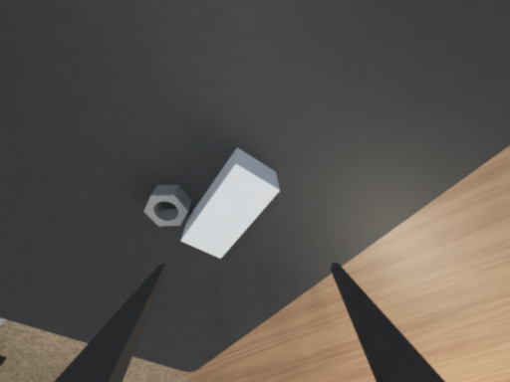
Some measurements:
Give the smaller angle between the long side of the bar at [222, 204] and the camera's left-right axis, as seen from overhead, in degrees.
55
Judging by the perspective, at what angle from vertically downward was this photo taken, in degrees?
32
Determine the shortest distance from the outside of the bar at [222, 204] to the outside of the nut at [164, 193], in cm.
0.4
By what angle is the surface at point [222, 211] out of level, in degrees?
0
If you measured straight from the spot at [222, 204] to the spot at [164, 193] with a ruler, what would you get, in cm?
4.1
